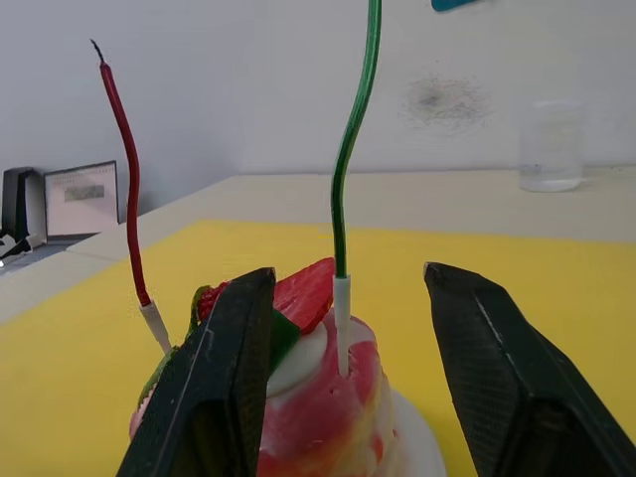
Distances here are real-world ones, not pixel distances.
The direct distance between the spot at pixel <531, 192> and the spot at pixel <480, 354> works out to 43.2 cm.
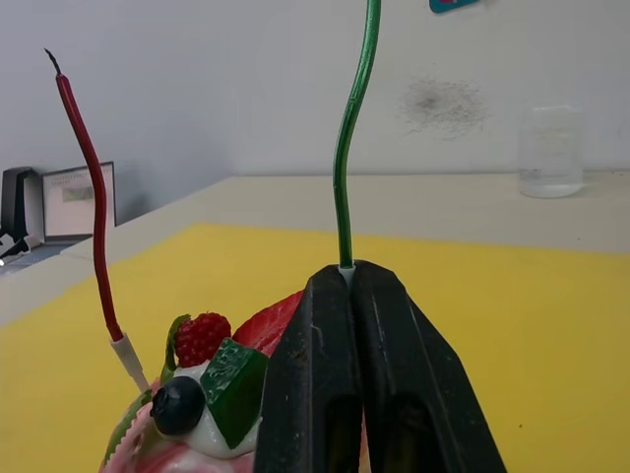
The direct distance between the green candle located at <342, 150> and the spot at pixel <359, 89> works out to 1.5 cm.
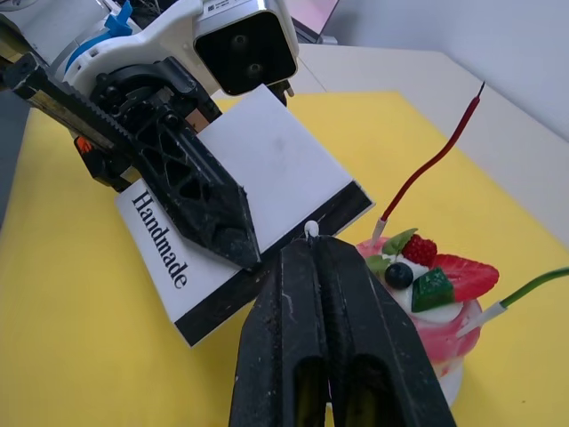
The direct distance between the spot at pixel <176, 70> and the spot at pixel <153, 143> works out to 3.6 cm.
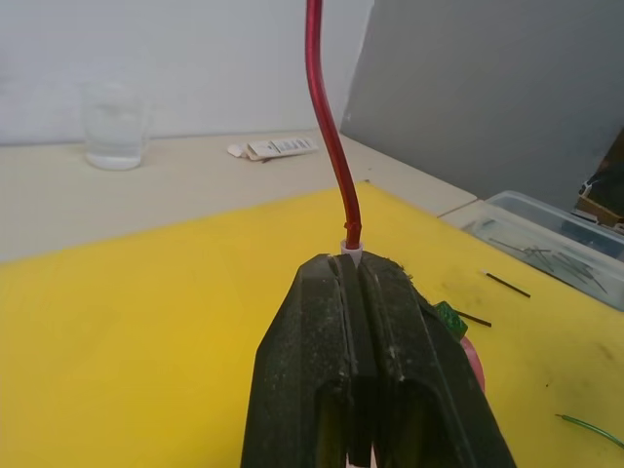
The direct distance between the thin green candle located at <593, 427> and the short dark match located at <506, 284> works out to 16.8 cm.
